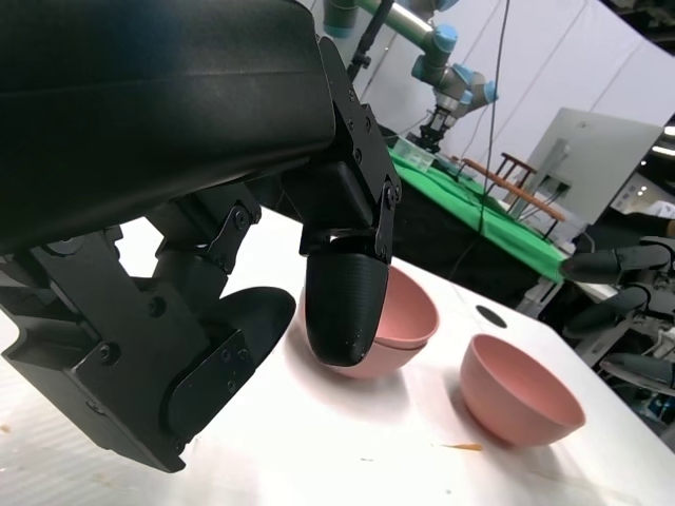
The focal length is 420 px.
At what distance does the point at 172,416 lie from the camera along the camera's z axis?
88 millimetres

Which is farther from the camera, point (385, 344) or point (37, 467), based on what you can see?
point (385, 344)

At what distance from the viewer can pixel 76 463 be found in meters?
0.19

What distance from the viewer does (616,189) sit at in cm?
141.6

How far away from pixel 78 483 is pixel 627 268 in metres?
0.32

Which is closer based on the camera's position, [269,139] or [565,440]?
[269,139]

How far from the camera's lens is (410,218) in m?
1.03

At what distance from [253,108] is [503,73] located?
2417 mm

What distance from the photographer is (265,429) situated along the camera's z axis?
25.9 centimetres

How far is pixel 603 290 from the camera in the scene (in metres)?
1.40

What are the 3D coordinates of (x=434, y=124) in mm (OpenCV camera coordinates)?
(313, -443, 1441)

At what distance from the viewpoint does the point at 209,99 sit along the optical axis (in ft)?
0.22

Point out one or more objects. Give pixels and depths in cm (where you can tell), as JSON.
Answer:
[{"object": "single bowl", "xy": [520, 393]}, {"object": "nested bowls", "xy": [406, 326], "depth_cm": 38.2}]

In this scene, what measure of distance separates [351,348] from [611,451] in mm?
503

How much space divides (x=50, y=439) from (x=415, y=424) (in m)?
0.25

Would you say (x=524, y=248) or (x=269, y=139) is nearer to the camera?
(x=269, y=139)

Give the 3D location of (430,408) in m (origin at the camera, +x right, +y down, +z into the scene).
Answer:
(0.078, 0.139, 0.371)

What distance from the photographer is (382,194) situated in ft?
0.44
